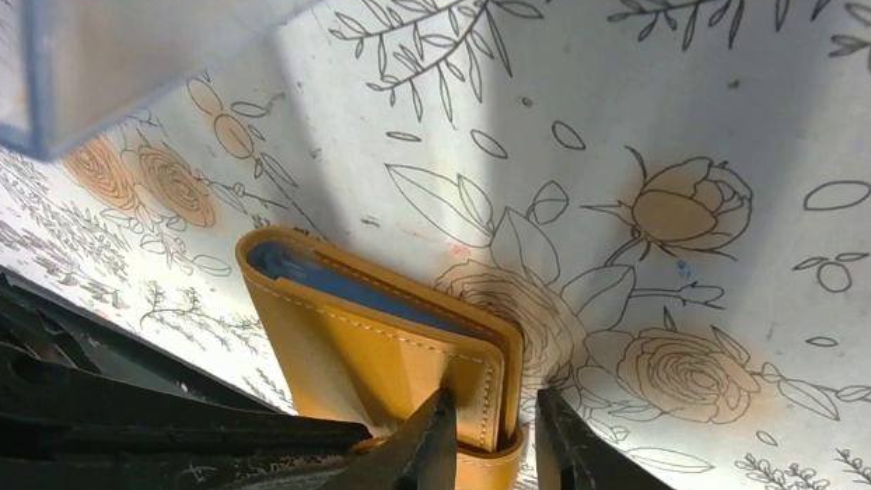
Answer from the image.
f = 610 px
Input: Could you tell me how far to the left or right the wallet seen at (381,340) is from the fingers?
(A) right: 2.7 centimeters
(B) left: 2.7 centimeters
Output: B
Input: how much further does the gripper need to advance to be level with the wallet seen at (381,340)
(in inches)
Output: 0.3 inches
